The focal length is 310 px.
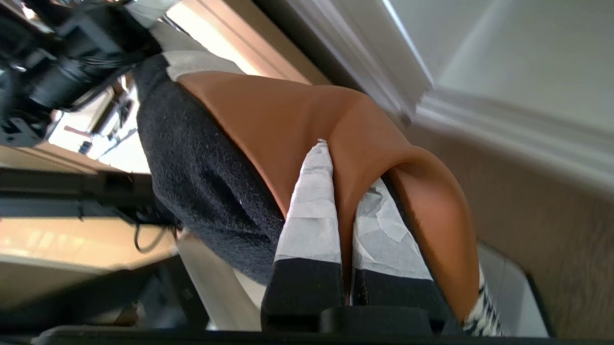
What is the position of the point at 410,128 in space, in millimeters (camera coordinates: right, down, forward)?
(309, -132, 937)

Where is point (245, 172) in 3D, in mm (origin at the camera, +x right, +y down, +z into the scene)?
(-34, 0, 169)

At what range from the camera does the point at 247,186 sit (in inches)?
6.58

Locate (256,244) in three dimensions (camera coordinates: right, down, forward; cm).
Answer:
(-2.9, 4.1, 17.7)

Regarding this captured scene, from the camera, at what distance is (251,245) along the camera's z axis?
178mm

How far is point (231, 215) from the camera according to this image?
0.179 metres

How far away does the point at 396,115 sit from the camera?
916mm

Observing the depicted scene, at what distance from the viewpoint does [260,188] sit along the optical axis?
0.164 metres

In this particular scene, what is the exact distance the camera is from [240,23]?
27.79 inches

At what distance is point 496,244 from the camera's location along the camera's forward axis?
2.236 ft

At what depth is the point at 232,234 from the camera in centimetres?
18.3

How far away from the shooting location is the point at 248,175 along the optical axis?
6.63 inches
